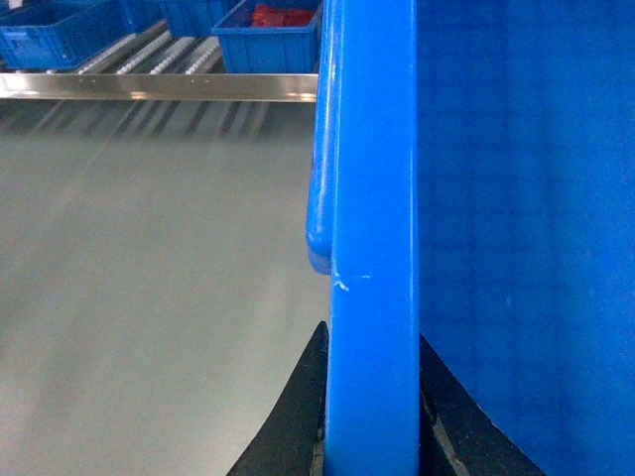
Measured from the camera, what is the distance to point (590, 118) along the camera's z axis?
9.31 inches

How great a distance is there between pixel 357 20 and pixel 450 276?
0.167 m

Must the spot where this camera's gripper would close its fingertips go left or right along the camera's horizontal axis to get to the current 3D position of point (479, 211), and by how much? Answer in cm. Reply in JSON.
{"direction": "right", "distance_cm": 7.9}

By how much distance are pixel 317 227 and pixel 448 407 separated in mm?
42

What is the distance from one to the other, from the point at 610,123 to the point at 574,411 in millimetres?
166

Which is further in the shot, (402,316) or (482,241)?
(482,241)

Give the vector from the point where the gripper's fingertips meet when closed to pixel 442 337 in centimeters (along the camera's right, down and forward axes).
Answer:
(5.4, 2.7, 11.8)

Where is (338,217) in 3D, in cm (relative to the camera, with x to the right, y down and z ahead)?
(0.2, -0.5, 7.3)

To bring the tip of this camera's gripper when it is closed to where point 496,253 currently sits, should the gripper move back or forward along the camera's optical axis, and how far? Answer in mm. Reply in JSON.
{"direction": "forward", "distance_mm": 125}

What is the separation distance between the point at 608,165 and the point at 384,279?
0.749 feet

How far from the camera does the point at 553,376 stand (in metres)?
0.208

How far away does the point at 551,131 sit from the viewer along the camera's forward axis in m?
0.237

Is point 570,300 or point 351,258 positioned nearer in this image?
point 351,258

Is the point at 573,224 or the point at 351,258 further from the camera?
the point at 573,224

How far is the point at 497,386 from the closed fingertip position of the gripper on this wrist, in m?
0.144

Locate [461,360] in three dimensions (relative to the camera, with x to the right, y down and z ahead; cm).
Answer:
(7.2, 6.1, 21.4)

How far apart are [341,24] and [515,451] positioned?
0.282 feet

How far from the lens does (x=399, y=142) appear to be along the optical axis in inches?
2.97

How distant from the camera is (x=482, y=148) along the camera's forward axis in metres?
0.239

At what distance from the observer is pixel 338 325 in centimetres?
6.8

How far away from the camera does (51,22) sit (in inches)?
67.06

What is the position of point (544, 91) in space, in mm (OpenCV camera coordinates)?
(131, -95, 242)

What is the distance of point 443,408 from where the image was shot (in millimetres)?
71

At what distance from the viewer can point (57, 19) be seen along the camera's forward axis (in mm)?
1717

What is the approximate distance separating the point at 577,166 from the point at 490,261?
77 mm
